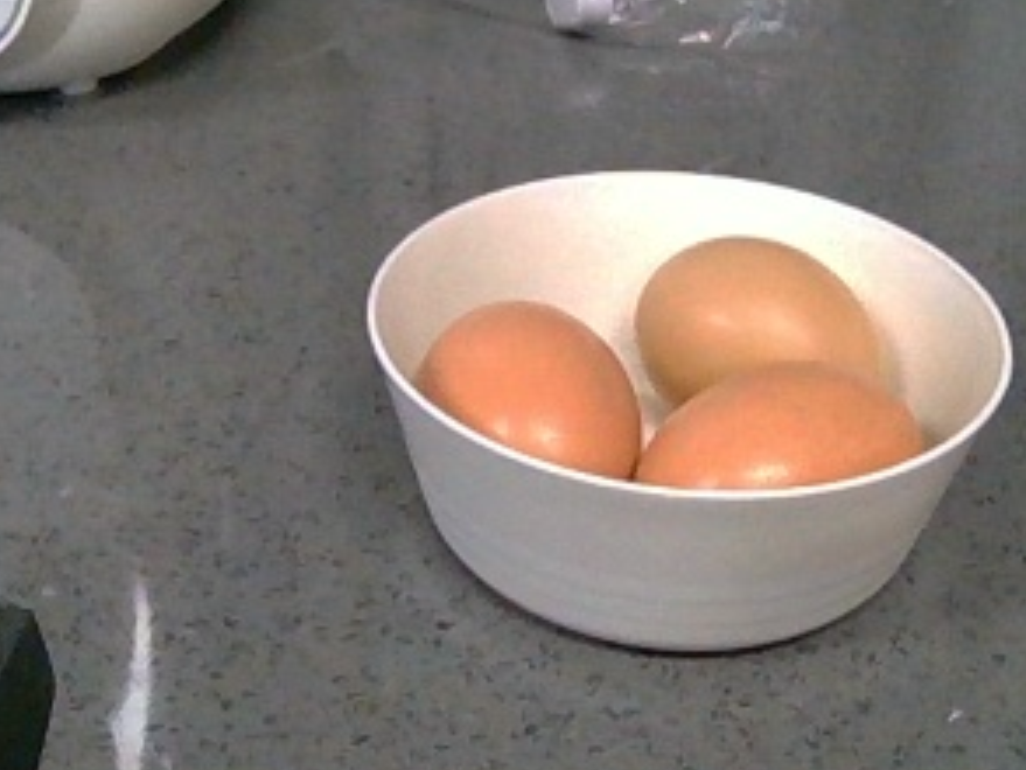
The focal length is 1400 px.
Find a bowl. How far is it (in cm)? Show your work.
Position in the image: (618, 561)
Edge pixels: (397, 411), (992, 411)
Size in pixels = 992 - 397 = 595 px
True size ≈ 10.3 cm
Distance from the camera = focal length × true size / size in pixels = 1400 × 10.3 / 595 = 24.2 cm
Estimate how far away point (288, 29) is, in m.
0.551
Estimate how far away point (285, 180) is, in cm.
42.9
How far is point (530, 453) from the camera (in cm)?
24.4
